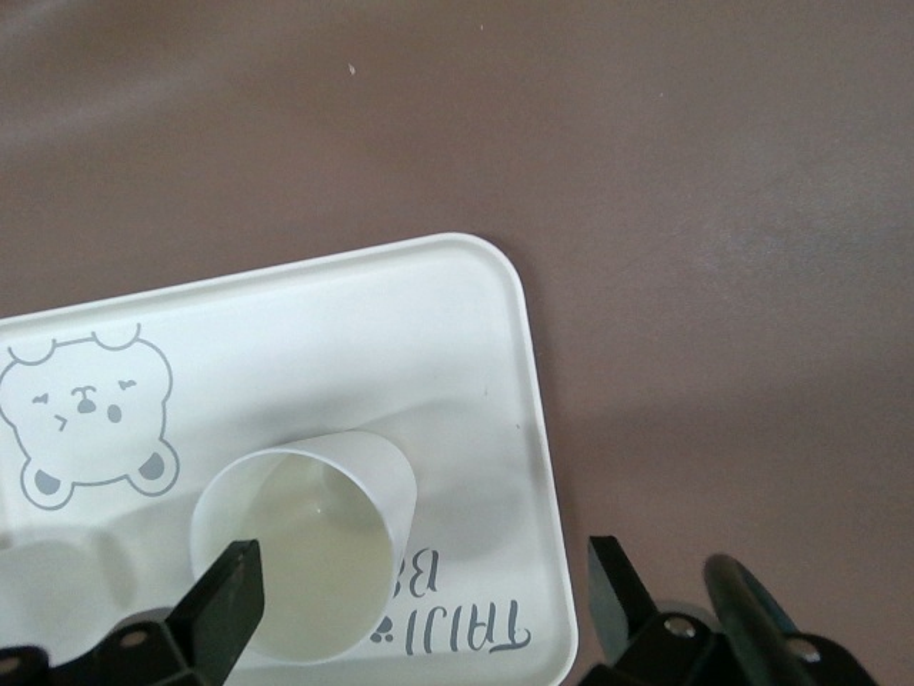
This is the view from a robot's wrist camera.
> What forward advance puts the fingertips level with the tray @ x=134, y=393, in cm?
around 12.8 cm
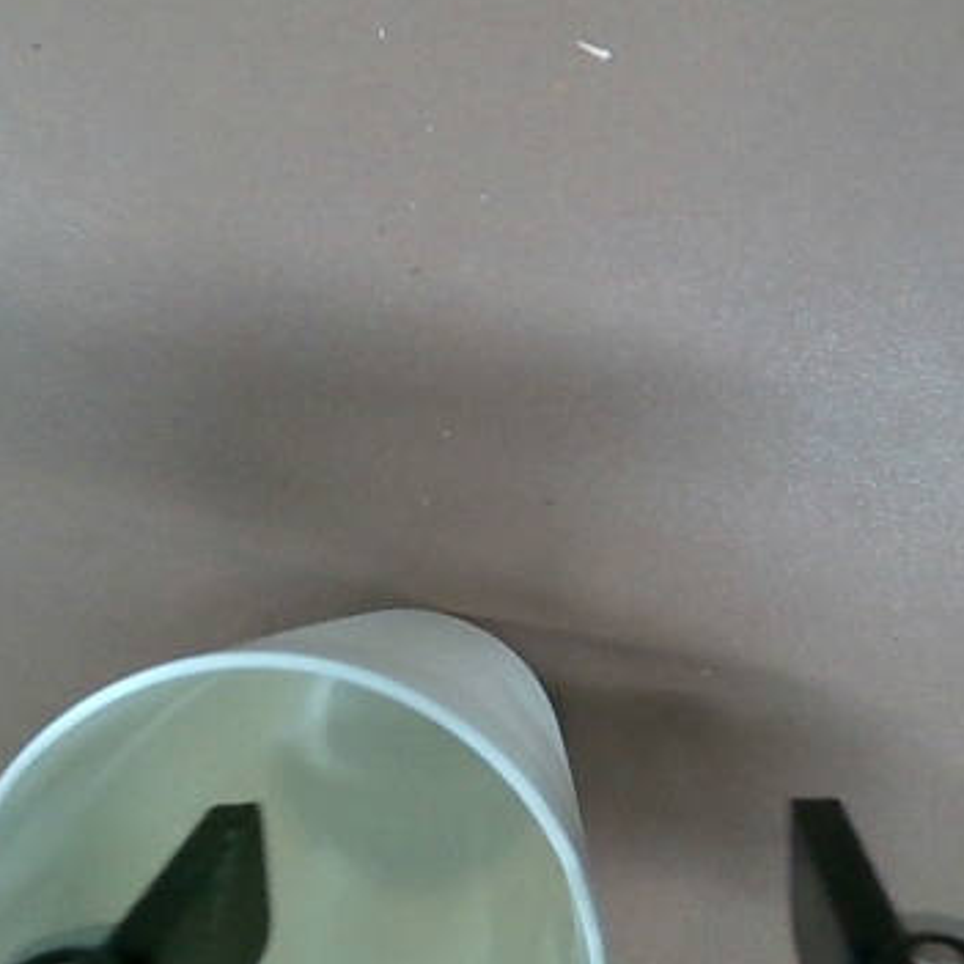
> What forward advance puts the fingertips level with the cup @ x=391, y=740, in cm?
around 3.4 cm
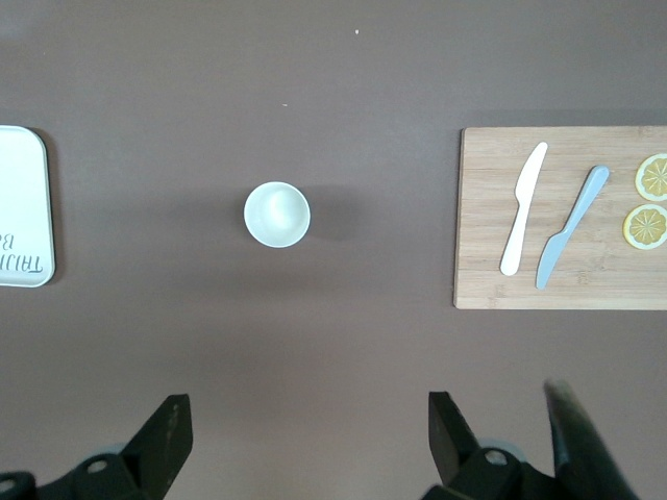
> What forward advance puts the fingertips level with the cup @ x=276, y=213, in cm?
around 38.0 cm
